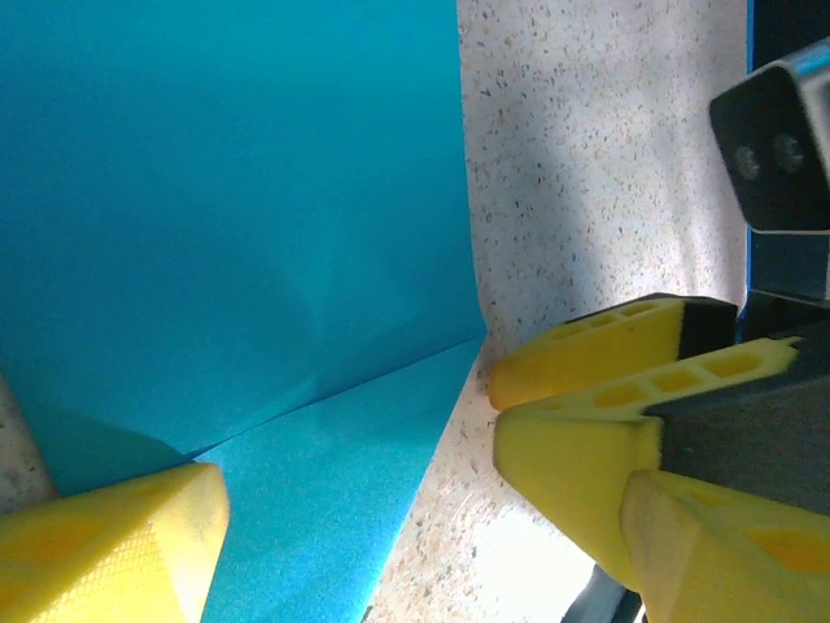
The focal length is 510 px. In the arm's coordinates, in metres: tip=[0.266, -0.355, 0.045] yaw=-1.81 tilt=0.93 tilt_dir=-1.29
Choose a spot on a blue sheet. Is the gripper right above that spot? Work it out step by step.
Blue sheet: at (235, 219)
Where the gripper would land: (324, 459)
Error right in the image ≈ -0.021 m
Error up in the image ≈ 0.051 m
Image right, in the arm's axes = (cos(yaw), sin(yaw)) = (cos(-1.81), sin(-1.81)) = (-0.237, -0.972)
Image up, in the arm's axes = (-sin(yaw), cos(yaw)) = (0.972, -0.237)
Move = error right * image right + error up * image up = -0.021 * (-0.237, -0.972) + 0.051 * (0.972, -0.237) = (0.055, 0.008) m
Goal = tip + move = (0.266, -0.355) + (0.055, 0.008) = (0.321, -0.347) m
Distance to move = sqrt(0.055^2 + 0.008^2) = 0.056 m
Lined up (within 0.02 m)? 0.056 >= 0.02, so no
